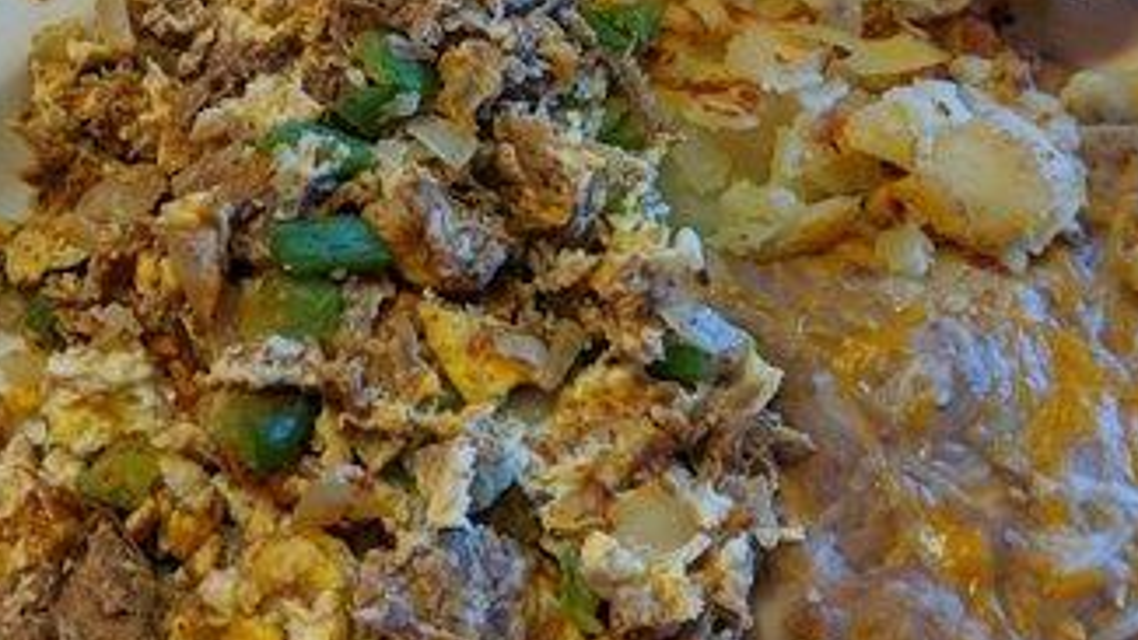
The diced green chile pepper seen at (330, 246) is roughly 10 mm across.
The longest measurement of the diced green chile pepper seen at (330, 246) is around 22 mm.
